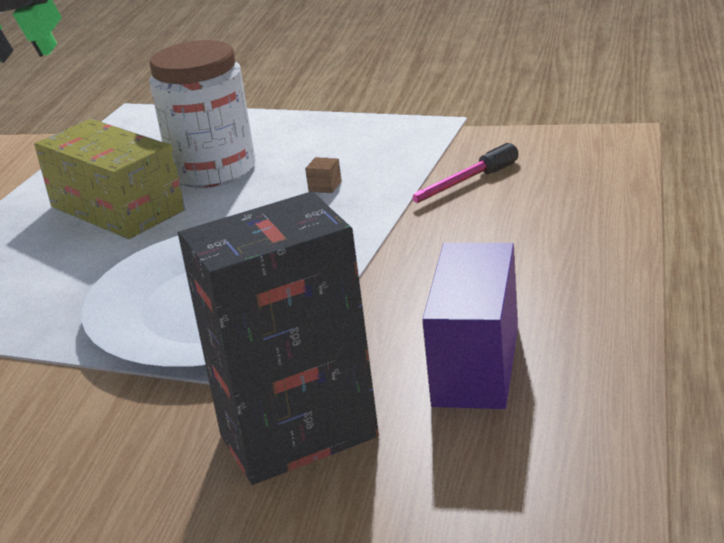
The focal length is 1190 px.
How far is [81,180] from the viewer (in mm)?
1078

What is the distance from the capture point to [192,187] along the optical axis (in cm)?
114.7

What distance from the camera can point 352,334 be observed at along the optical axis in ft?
2.430

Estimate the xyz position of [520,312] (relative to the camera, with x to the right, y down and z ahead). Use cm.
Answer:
(12.0, 3.1, 89.8)

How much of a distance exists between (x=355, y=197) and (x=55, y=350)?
0.315m

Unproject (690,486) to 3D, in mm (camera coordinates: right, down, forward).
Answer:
(445, 292, 1617)

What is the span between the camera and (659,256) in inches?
37.27

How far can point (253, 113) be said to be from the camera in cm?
129.5

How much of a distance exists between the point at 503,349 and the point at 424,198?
30.8 cm

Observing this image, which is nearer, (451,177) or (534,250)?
(534,250)

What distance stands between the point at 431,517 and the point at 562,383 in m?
0.156

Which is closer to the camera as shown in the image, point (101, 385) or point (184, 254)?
point (184, 254)

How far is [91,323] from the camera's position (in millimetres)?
920

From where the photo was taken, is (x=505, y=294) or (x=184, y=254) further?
(x=505, y=294)

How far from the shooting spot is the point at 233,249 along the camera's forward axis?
2.293 ft

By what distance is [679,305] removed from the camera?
2003 mm

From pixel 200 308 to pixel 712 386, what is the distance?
124.9 centimetres
